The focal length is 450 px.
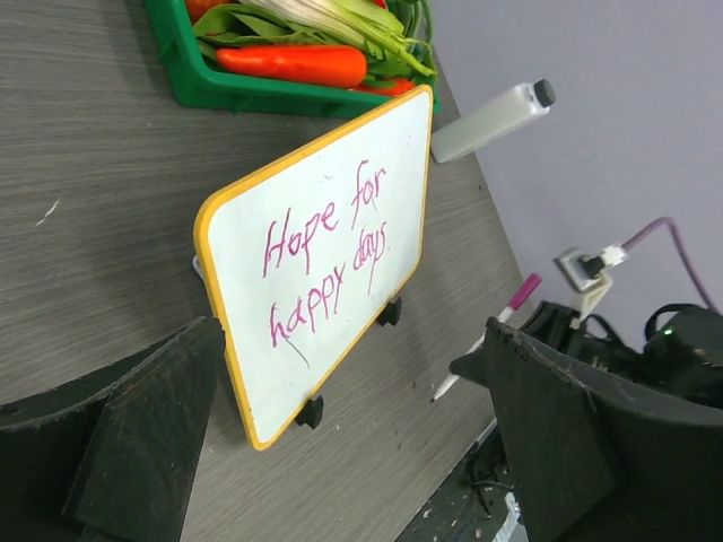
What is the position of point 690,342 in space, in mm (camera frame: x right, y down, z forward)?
(257, 54, 343)

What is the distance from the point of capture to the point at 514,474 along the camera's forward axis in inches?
4.73

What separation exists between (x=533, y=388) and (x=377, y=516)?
38.1 cm

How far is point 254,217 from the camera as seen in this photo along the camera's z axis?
26.1 cm

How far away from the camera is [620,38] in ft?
2.14

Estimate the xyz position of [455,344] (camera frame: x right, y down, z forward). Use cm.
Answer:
(12.5, 9.6, 59.6)

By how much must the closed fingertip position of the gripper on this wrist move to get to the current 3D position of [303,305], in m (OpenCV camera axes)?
(-0.041, 0.006, 0.184)

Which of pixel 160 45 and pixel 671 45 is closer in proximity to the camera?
pixel 160 45

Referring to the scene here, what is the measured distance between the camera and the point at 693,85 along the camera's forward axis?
0.61 metres

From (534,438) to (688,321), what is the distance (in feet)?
1.10

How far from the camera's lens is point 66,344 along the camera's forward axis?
0.28 meters

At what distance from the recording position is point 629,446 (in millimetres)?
70

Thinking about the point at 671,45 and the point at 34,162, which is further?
the point at 671,45

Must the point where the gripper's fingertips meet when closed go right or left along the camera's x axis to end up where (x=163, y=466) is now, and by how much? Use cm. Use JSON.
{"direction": "left", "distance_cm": 4.3}

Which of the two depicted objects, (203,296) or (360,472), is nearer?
(203,296)

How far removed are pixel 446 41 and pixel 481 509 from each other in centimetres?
76.5

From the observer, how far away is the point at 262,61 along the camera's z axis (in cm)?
37.7

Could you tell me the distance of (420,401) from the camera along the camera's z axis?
515 millimetres

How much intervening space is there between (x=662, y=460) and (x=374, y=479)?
1.356 ft

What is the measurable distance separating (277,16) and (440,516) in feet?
1.74

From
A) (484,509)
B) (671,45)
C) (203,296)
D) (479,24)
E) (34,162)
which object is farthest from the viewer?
(479,24)

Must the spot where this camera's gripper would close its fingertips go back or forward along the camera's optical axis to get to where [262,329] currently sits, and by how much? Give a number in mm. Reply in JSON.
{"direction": "forward", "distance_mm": 146}

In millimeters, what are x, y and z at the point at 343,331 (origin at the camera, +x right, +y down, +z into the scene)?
(-17, 53, 404)

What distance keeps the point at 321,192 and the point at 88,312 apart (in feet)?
0.58

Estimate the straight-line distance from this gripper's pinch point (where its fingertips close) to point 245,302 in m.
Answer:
0.14

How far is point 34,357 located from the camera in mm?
270

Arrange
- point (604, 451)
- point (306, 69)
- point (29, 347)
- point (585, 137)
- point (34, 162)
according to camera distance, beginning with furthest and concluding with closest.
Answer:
point (585, 137)
point (306, 69)
point (34, 162)
point (29, 347)
point (604, 451)
